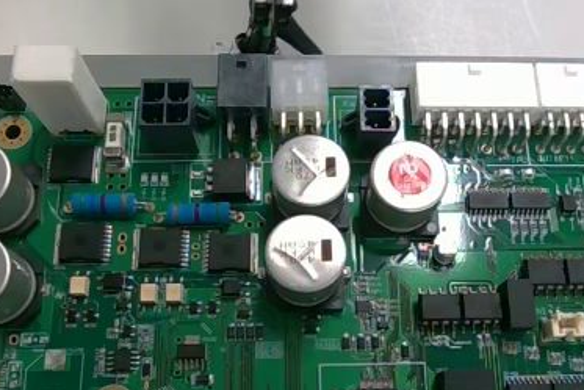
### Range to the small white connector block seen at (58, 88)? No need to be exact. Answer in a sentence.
It's 5 inches away.

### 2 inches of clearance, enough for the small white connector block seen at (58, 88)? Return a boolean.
True

